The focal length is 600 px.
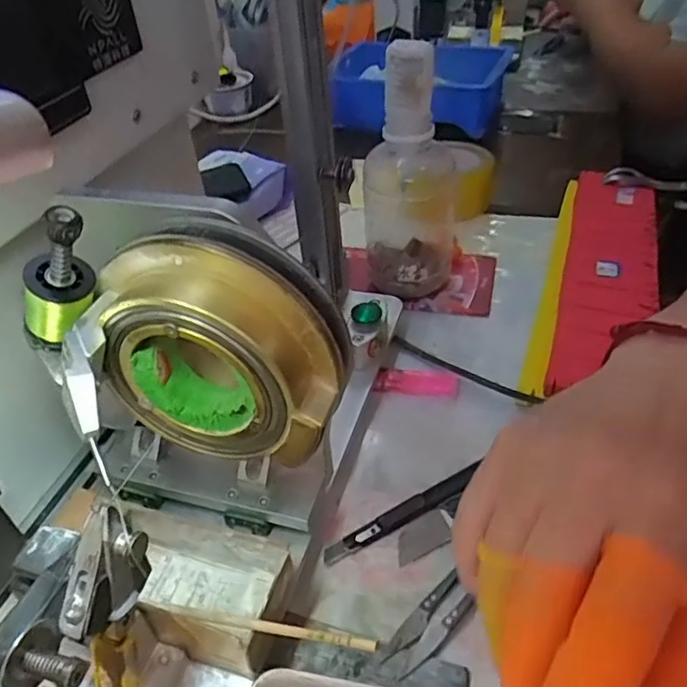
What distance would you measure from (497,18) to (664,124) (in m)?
0.302

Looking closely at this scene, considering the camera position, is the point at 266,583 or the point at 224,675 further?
the point at 266,583

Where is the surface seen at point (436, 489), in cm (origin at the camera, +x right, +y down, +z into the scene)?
(5.7, 9.1, 37.0)

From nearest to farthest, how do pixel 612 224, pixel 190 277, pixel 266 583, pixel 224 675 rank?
1. pixel 190 277
2. pixel 224 675
3. pixel 266 583
4. pixel 612 224

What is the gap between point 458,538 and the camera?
0.659 feet

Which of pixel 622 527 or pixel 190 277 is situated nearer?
pixel 622 527

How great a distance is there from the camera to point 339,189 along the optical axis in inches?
16.50

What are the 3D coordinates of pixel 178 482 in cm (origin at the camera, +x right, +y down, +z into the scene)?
(-9.8, 8.2, 35.4)

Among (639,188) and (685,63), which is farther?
(685,63)

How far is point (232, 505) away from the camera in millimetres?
343

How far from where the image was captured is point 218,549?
1.048ft

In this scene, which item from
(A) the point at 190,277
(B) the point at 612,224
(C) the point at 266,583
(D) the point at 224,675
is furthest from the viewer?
(B) the point at 612,224

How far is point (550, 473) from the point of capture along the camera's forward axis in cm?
16.9

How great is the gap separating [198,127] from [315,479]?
715 mm

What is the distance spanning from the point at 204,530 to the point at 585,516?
0.710 feet

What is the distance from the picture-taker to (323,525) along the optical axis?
37.1cm

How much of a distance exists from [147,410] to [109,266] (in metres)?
0.070

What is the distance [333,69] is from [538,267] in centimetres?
44.1

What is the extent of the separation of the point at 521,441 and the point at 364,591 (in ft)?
0.620

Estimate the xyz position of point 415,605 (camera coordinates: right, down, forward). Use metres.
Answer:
(0.040, 0.145, 0.331)

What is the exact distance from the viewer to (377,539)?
1.169 ft

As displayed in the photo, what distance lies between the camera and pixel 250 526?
0.342 m

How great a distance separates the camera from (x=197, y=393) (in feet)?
0.928
